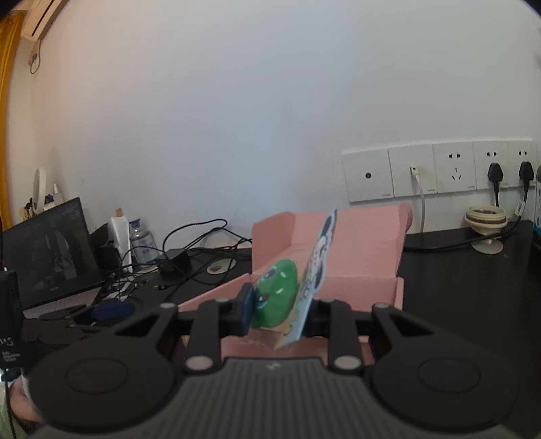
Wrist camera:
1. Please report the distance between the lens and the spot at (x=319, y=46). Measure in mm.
Roughly 363mm.
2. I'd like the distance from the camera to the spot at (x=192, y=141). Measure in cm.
Roughly 52.5cm.
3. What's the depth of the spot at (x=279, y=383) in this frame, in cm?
Roughly 5.0cm.
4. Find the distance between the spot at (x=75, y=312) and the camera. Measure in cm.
Roughly 19.1cm.
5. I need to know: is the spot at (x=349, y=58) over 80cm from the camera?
Nope.
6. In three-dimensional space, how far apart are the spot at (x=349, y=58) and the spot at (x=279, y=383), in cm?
Roughly 47.9cm.
